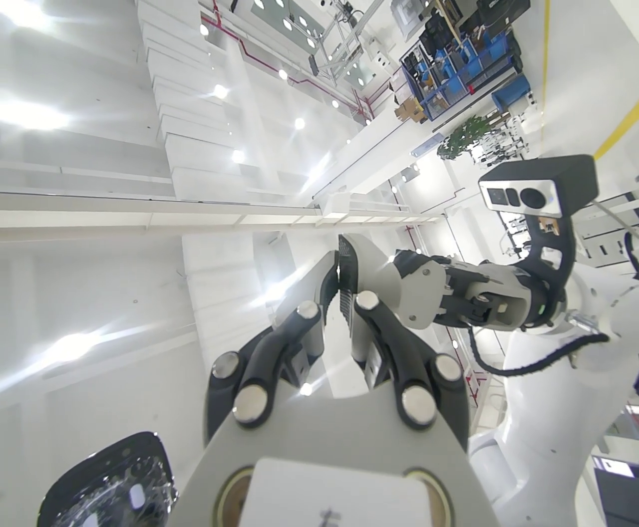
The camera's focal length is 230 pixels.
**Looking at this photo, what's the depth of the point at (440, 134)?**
The z-distance from the camera to the point at (440, 134) is 5.07 m.

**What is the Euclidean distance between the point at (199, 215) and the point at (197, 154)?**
The point at (199, 215) and the point at (197, 154) sit about 1.13 m from each other.

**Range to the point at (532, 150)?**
Along the camera's viewing axis, the point at (532, 150) is 5.07 m out.

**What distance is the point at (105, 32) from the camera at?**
Along the camera's viewing axis, the point at (105, 32) is 3.67 m out.

